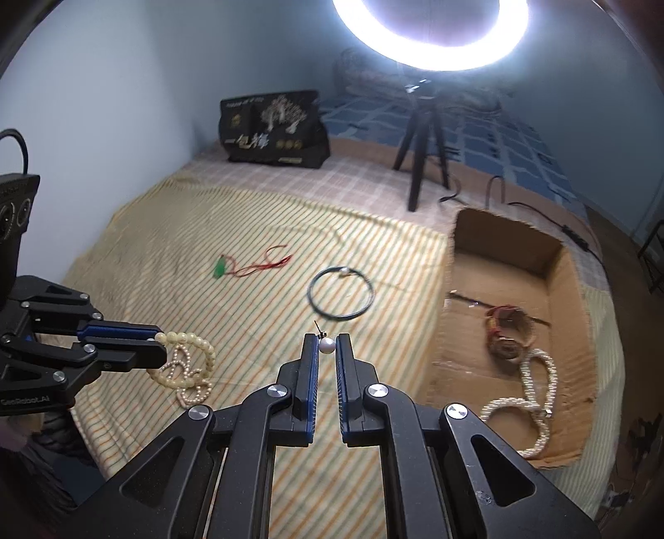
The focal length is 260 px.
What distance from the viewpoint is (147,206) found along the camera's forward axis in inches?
16.53

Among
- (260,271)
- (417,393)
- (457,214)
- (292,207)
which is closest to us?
(417,393)

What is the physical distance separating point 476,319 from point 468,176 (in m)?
0.34

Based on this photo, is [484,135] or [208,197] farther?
[484,135]

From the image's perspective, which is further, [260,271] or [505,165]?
[505,165]

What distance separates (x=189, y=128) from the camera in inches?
19.68

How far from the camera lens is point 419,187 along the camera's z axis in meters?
0.36

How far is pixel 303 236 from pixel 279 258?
4.6 cm

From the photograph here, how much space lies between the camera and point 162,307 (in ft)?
0.90

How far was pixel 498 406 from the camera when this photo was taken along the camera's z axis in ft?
0.55

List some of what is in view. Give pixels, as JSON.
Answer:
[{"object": "thick white pearl strand", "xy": [530, 399]}, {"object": "bracelet", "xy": [195, 353]}, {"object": "open box", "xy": [577, 290]}, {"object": "thin pearl strand", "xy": [191, 392]}, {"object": "black cord ring", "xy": [340, 292]}]

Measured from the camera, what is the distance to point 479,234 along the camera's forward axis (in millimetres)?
272

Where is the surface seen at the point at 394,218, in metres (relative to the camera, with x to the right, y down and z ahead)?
(0.098, -0.082, 0.351)

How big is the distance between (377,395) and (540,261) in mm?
323

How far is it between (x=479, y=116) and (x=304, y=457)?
1199mm

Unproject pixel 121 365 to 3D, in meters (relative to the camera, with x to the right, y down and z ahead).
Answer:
(-0.108, 0.048, 0.096)

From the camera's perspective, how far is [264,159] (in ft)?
1.56

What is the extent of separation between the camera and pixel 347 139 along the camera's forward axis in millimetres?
538
